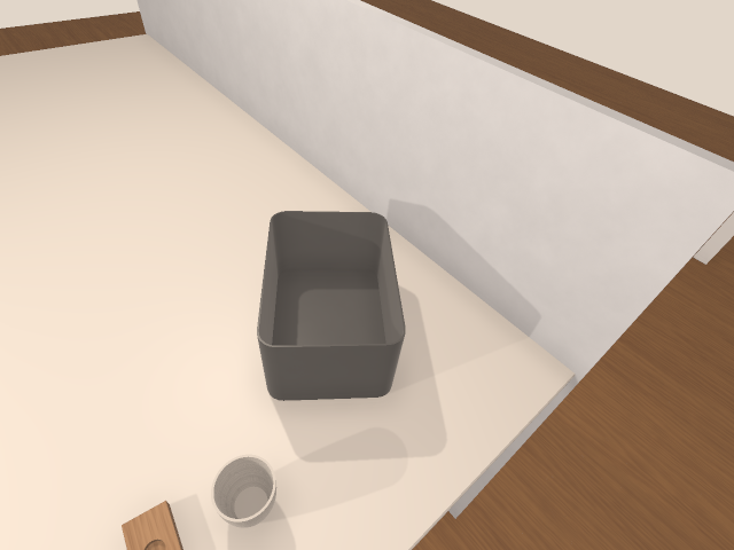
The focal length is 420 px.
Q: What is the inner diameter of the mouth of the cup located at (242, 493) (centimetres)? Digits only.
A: 6
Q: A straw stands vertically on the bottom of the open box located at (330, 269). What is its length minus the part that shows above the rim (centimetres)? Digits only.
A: 13
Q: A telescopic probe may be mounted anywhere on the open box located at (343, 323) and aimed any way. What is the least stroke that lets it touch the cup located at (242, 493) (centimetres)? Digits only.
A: 10
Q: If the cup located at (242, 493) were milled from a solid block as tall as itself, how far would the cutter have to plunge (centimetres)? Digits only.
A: 6
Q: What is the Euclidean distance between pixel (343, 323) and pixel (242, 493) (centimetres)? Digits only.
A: 27
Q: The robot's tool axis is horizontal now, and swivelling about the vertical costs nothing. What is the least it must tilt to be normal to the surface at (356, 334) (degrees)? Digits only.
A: 90
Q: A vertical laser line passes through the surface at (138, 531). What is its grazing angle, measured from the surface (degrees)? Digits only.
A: 90
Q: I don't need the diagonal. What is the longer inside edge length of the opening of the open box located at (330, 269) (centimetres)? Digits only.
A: 24
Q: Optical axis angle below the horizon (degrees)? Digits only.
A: 47
